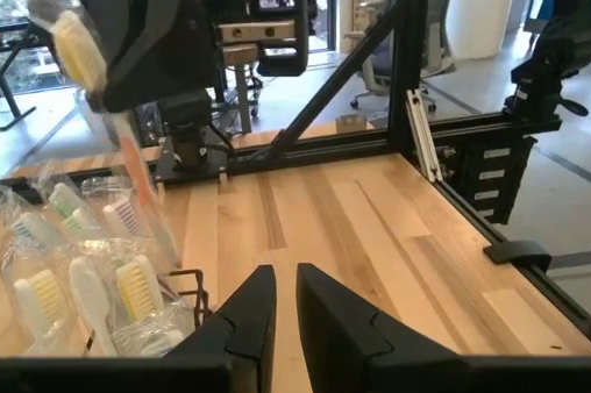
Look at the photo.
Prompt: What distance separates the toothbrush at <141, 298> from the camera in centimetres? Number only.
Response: 16.9

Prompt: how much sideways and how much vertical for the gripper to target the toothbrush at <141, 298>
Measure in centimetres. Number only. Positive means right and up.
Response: [-6.1, -3.8]

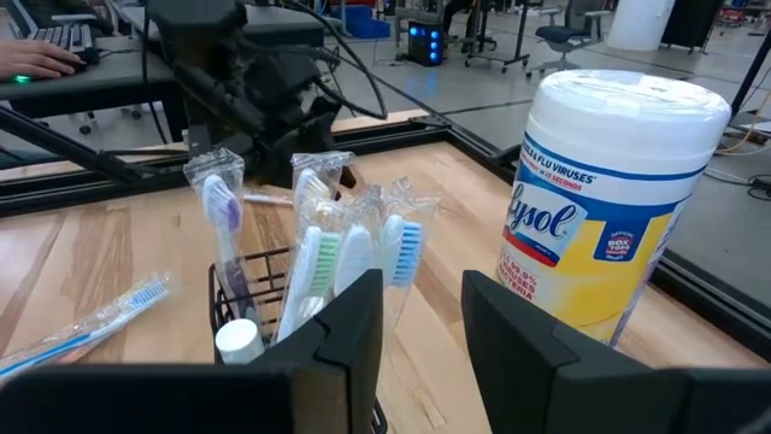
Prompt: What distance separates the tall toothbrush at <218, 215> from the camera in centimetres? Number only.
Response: 20.8

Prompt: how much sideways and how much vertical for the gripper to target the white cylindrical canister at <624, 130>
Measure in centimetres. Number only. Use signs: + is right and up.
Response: [11.6, 2.7]

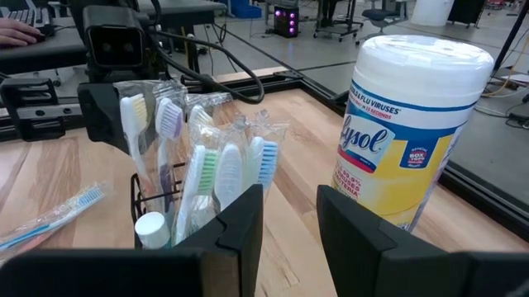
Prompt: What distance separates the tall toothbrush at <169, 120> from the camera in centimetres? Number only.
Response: 19.0

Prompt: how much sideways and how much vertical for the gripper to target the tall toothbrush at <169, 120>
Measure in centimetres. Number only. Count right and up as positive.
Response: [-7.8, 0.8]

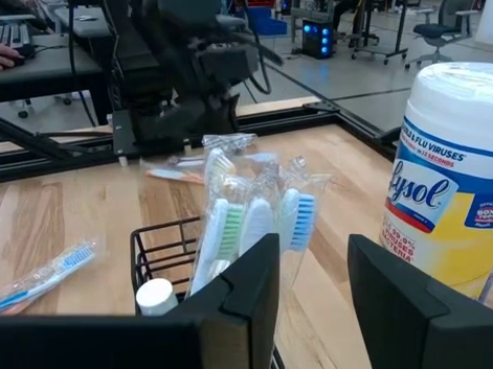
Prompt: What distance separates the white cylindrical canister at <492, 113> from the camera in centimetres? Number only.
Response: 20.4

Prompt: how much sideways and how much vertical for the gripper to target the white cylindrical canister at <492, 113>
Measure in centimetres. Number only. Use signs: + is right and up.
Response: [11.7, 2.7]

